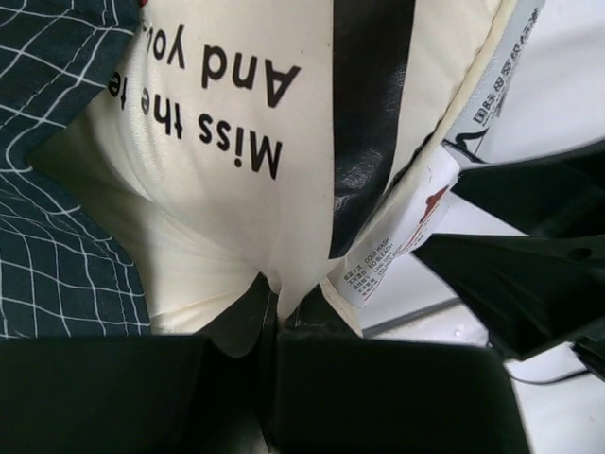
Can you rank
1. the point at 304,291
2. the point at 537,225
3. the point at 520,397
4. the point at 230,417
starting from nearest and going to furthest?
1. the point at 230,417
2. the point at 304,291
3. the point at 537,225
4. the point at 520,397

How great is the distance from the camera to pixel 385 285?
43.0 cm

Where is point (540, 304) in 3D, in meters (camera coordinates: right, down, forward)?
(0.112, 0.035, 0.174)

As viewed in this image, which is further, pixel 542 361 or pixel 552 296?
pixel 542 361

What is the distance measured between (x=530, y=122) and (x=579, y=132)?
7.2cm

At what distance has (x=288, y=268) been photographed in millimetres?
106

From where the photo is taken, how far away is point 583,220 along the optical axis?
221 millimetres

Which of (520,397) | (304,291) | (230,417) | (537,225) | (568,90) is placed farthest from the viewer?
(520,397)

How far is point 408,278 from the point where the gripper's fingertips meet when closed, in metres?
0.315

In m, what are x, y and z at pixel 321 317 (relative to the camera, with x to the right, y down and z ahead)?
(0.005, 0.021, 0.090)

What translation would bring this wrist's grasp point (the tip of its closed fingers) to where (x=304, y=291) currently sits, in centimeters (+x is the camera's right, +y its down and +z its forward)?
(0.7, 0.0, -4.6)

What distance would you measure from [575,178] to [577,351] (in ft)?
1.071

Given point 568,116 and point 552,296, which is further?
point 568,116

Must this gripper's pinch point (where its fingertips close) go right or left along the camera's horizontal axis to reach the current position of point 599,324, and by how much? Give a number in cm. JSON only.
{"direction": "right", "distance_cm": 13.2}

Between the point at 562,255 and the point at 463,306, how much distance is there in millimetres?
337

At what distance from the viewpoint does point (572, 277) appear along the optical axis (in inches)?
6.30

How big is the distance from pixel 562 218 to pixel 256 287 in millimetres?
213

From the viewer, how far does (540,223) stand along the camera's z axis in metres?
0.238

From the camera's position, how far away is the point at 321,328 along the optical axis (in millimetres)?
82

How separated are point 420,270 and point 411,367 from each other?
42.2 cm

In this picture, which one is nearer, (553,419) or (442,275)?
(442,275)

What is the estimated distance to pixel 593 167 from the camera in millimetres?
205

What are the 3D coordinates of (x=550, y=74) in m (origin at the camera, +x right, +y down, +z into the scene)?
(0.261, -0.164, 0.386)

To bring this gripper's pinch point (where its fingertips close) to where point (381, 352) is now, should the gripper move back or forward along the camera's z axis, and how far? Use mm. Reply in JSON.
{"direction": "back", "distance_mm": 117}

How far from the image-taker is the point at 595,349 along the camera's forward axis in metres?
0.403

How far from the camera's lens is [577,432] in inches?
24.36

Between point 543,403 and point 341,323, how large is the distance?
65.6 centimetres
